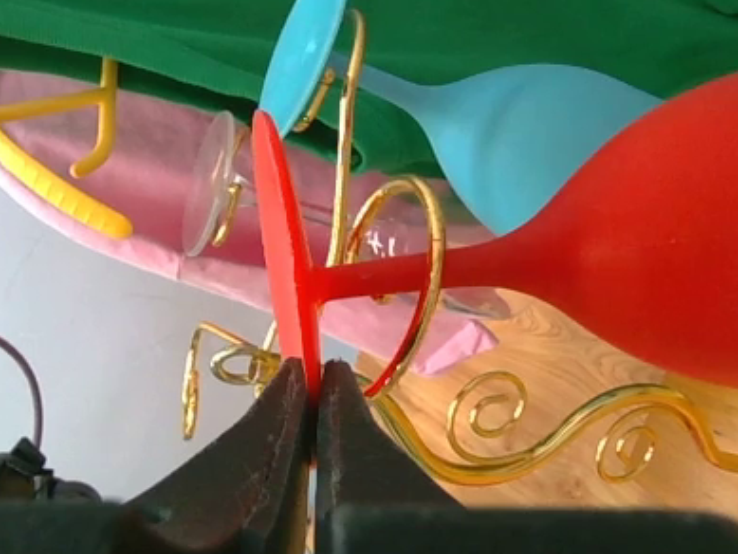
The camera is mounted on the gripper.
Of the spot at (718,131) and the spot at (344,408), the shallower in depth is the spot at (344,408).
When the spot at (399,207) and the spot at (689,234) are compared by camera distance, the farther is the spot at (399,207).
As the crow flies, the spot at (695,471) to the spot at (344,408) is 16.0 inches.
The spot at (695,471) is at a depth of 17.8 inches.
The spot at (226,281) lies at roughly 14.9 inches from the camera.
As the crow flies, the spot at (689,234) to the spot at (69,490) is 21.1 inches.
From where the picture was taken, the spot at (69,490) is about 21.8 inches away.
